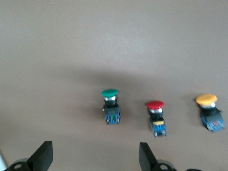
how far r the fingers from the orange-capped button seen at [210, 111]

291 mm

to reach the red-capped button seen at [157, 117] do the jaws go right?

yes

Looking down the gripper's axis, how far ahead of the tips is the red-capped button seen at [157, 117]?

171 mm

